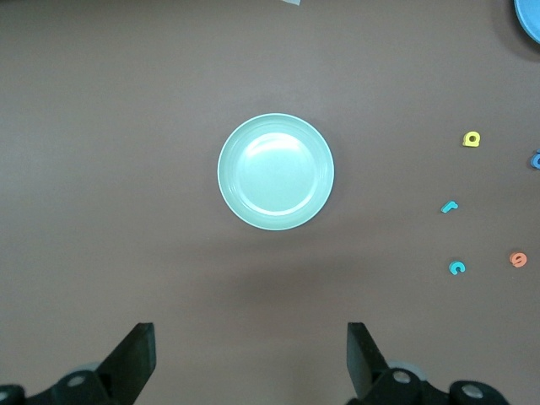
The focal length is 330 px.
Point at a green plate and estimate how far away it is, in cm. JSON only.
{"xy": [276, 164], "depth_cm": 56.7}
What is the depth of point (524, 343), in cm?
60.6
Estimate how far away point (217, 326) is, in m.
0.62
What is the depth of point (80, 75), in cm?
56.4
